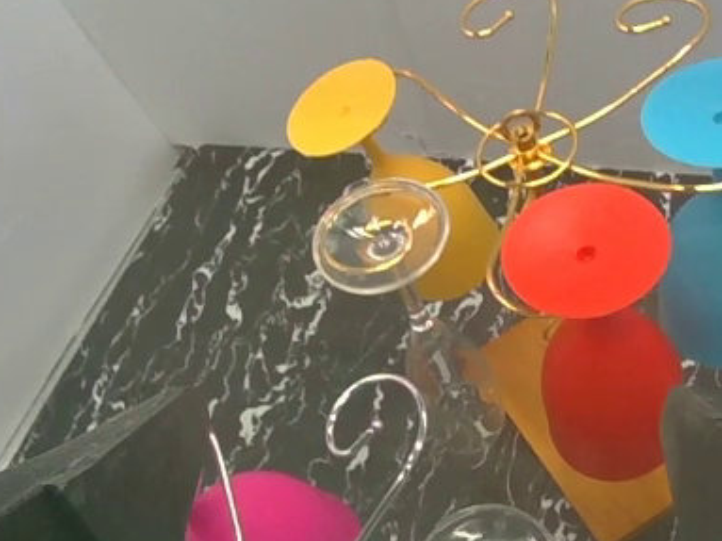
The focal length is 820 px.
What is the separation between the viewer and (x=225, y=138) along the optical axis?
1064 mm

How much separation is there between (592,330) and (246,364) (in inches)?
19.89

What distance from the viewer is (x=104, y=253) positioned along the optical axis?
3.458ft

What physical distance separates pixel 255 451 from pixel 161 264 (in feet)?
0.969

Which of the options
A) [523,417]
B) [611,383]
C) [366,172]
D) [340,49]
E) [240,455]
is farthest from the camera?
[366,172]

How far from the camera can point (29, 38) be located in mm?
929

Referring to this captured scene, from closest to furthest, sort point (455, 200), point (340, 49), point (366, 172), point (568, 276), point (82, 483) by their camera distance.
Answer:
point (82, 483) → point (568, 276) → point (455, 200) → point (340, 49) → point (366, 172)

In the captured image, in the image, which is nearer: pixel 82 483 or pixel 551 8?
pixel 82 483

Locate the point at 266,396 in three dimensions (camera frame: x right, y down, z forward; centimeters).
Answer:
(-9.0, 12.4, 81.1)

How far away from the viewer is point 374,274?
398 mm

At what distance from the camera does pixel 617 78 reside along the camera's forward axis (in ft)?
2.423

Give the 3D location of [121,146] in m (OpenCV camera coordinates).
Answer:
(-0.295, -0.154, 1.060)

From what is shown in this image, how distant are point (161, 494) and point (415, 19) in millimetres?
710

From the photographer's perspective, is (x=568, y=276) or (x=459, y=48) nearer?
(x=568, y=276)

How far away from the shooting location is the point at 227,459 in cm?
78.4

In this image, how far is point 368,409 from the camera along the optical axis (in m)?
0.759

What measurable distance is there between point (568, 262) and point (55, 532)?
0.967 feet

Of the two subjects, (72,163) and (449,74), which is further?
(72,163)

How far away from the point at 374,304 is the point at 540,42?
0.299m

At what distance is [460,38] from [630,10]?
16.6 centimetres

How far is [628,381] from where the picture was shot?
1.318 ft

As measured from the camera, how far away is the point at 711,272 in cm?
42.9

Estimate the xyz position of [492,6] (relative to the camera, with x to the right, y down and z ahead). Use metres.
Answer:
(0.120, -0.236, 0.730)
